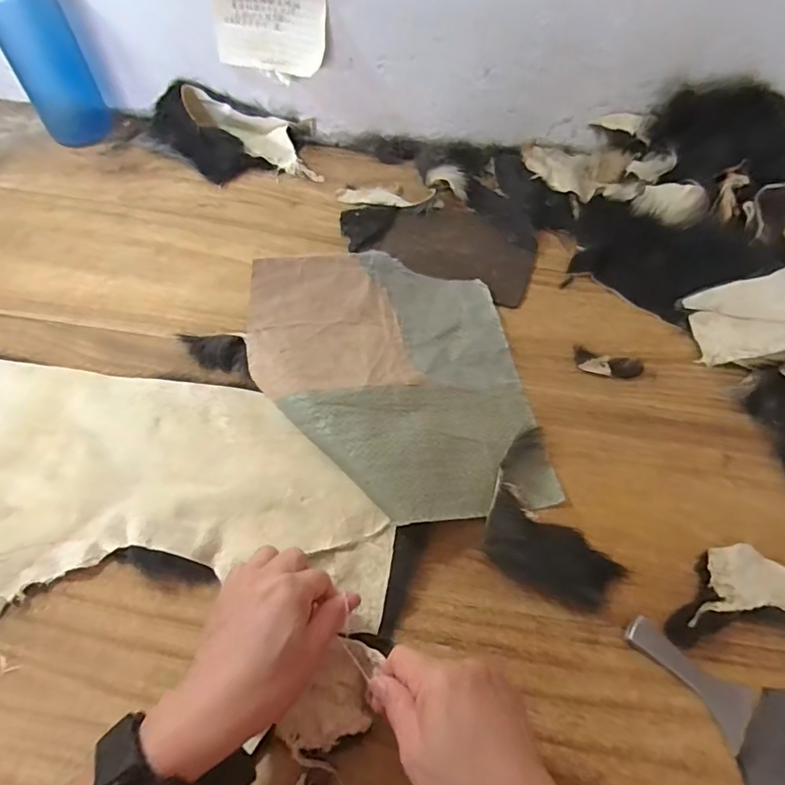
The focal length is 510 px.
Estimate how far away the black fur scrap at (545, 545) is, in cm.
45.1
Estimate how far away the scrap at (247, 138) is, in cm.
66.5
